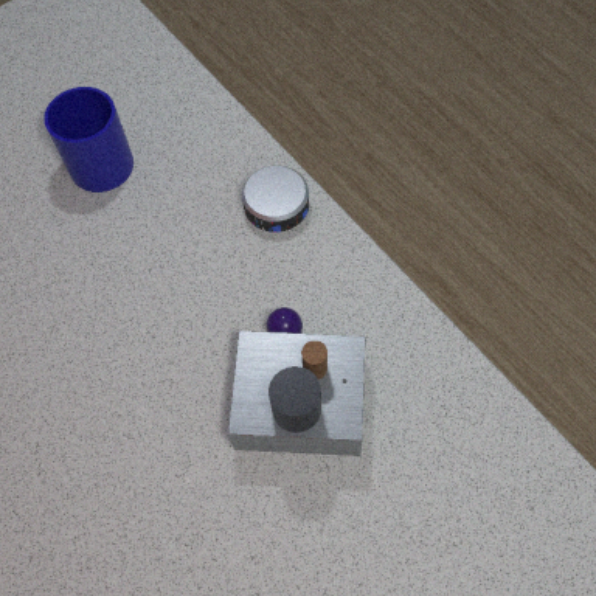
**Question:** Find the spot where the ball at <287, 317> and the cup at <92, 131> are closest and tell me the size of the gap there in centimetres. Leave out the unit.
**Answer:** 29

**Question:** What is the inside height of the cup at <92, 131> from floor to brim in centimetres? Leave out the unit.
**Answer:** 10

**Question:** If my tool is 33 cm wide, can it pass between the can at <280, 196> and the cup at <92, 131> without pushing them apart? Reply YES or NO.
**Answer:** NO.

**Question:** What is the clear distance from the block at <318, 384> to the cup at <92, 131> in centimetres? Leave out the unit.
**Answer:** 30

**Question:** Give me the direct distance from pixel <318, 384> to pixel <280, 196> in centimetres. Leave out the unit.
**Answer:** 30

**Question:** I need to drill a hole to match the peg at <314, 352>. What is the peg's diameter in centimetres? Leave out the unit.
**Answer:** 3

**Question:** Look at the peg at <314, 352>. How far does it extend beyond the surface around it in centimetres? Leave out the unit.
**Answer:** 4

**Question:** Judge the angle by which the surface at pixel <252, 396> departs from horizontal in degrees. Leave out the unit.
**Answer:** 0

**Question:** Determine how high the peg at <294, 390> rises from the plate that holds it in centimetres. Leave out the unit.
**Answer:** 5

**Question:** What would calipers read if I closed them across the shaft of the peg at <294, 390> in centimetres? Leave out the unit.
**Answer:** 5

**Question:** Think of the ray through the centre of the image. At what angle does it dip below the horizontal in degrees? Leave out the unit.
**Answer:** 63

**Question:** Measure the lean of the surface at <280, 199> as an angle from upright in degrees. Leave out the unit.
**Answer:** 90

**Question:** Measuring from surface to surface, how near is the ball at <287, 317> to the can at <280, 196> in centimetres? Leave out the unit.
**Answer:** 12

